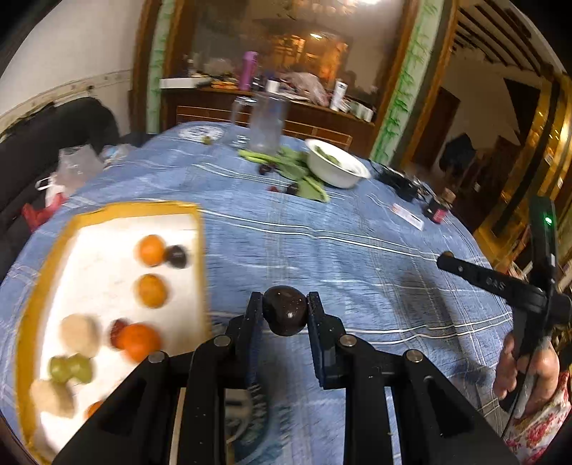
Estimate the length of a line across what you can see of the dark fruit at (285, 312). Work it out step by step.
Physical size ≈ 2.8 cm
Opposite edges: (285, 285), (285, 336)
Apparent size = 336 - 285 = 51 px
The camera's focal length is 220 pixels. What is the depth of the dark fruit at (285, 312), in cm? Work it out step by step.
Distance from the camera = focal length * physical size / apparent size = 220 * 2.8 / 51 = 12.1 cm
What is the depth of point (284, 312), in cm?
11.0
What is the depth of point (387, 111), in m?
1.05
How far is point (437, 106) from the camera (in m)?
3.13
